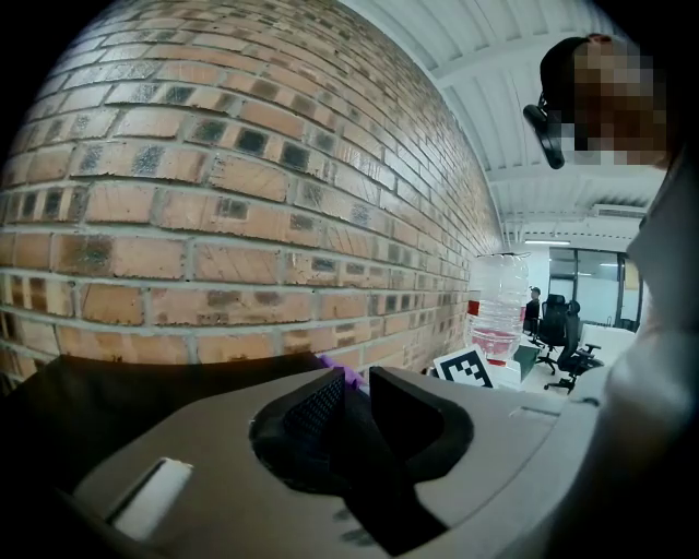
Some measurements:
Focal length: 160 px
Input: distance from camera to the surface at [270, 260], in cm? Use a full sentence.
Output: Measured from the camera, the surface at [270, 260] is 21.9 cm away.
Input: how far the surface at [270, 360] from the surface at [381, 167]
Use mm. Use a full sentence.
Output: A string stretched from the surface at [270, 360] to the surface at [381, 167] would measure 452 mm.
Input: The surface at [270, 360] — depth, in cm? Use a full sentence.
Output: From the lens, the surface at [270, 360] is about 21.3 cm away.
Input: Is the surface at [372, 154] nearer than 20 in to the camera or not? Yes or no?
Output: Yes
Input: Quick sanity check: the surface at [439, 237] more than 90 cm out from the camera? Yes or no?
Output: No
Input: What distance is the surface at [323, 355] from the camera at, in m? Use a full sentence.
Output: In this image, the depth of the surface at [323, 355] is roughly 0.287 m.
